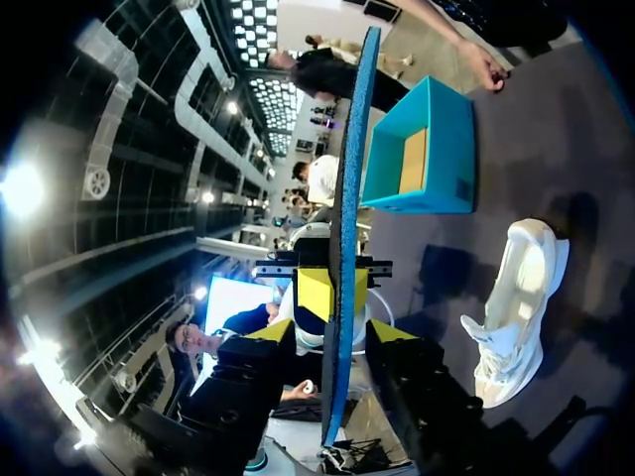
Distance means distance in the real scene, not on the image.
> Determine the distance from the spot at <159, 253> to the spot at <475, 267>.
~644 cm.
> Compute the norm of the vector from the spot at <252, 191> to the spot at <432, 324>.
~775 cm.
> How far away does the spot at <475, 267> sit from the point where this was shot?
~35 cm.
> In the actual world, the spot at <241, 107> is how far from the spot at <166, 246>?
~525 cm.
